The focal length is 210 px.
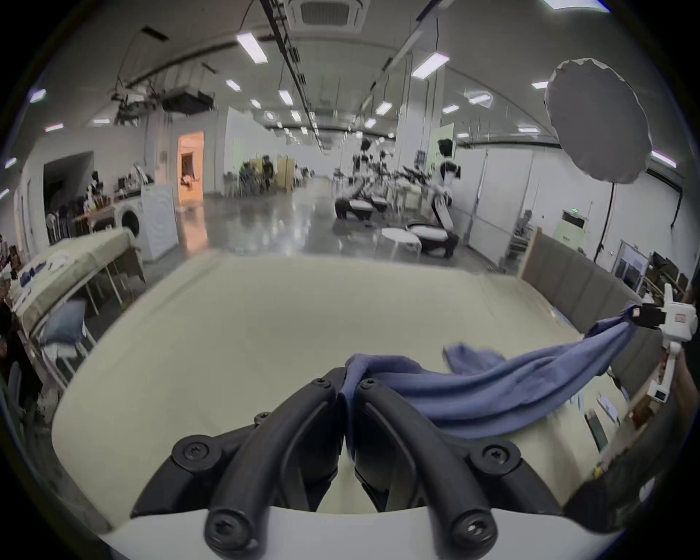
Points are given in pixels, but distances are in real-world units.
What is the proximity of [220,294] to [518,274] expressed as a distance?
1.70 meters

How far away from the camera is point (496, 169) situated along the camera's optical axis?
2.38m

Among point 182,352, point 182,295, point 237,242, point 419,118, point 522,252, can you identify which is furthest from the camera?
point 419,118

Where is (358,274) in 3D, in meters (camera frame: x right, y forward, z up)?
(0.036, 0.869, 0.027)

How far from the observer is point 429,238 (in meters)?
2.43

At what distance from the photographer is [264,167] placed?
5.84 m

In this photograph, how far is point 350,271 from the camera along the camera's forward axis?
882 millimetres

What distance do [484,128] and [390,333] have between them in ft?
33.65

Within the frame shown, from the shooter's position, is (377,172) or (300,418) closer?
(300,418)

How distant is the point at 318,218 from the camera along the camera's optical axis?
3802 mm

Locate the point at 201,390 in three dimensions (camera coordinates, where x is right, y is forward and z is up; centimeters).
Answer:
(-30.7, 31.5, -22.5)

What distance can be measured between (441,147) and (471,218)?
155.3 cm

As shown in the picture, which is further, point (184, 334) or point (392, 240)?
point (392, 240)

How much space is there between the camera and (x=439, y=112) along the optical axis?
4.37 m

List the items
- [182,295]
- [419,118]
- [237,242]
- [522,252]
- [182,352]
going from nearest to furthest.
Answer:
[182,352] → [182,295] → [237,242] → [522,252] → [419,118]

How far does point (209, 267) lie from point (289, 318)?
1.672 ft

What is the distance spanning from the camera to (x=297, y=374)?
1.334 ft

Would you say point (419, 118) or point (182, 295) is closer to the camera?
point (182, 295)

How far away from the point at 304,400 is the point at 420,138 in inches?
261.35

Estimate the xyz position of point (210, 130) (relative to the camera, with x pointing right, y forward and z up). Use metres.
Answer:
(-4.505, 4.460, 4.834)

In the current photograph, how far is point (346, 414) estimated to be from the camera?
0.09 m

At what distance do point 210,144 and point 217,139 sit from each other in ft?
0.98

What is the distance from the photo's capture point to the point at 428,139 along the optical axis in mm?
4834
